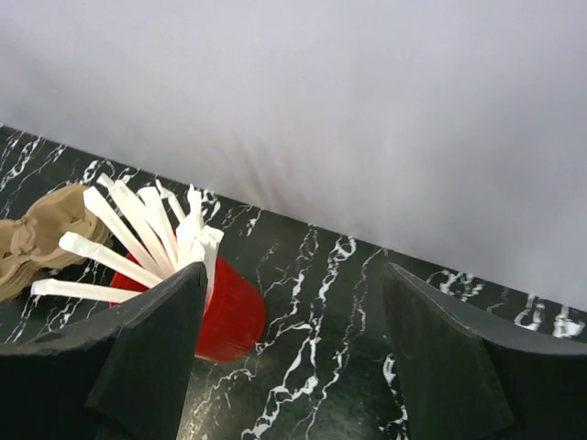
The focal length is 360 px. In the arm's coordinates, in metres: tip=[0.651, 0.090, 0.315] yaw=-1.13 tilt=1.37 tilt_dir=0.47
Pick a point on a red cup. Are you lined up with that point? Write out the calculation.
Red cup: pixel (233, 321)
Spot straight below the gripper: (337, 365)
Gap right in the picture: about -0.095 m
Gap up in the picture: about 0.031 m
Picture right, in the arm's axes = (cos(yaw), sin(yaw)) = (cos(-1.13), sin(-1.13)) = (0.427, -0.904)
Picture up, in the arm's axes = (-sin(yaw), cos(yaw)) = (0.904, 0.427)
Move = gap right * picture right + gap up * picture up = -0.095 * (0.427, -0.904) + 0.031 * (0.904, 0.427) = (-0.013, 0.099) m
New position = tip + move = (0.651, 0.090) + (-0.013, 0.099) = (0.638, 0.189) m
Distance to move = sqrt((-0.013)^2 + 0.099^2) = 0.100 m
Lined up (within 0.02 m)? 0.100 >= 0.02, so no
